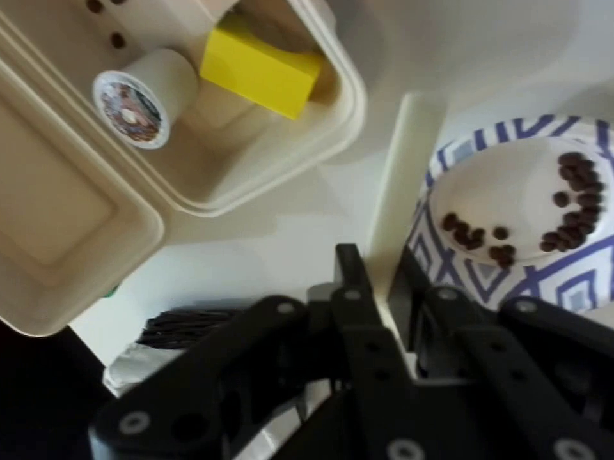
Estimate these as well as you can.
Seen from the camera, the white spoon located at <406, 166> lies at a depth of 14.9cm.
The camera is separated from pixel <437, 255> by 32.3cm.
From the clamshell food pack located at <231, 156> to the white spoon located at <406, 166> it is 19.3cm.
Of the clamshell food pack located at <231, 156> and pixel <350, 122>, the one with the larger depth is the clamshell food pack located at <231, 156>.
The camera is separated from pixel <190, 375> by 9.3cm.
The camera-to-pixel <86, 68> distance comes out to 28.4cm.
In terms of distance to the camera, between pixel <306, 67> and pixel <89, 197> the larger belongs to pixel <89, 197>.
